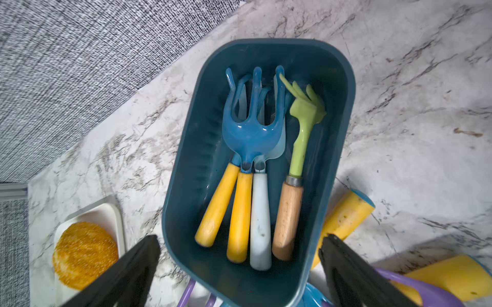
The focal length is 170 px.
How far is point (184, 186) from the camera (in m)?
0.218
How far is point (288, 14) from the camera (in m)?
0.246
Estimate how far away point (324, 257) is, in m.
0.100
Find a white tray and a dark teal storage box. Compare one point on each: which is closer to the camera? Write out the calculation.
White tray: pixel (105, 215), depth: about 34.1 cm
Dark teal storage box: pixel (315, 64), depth: about 17.4 cm
Compare the depths: 17.4 < 34.1
Closer to the camera: dark teal storage box
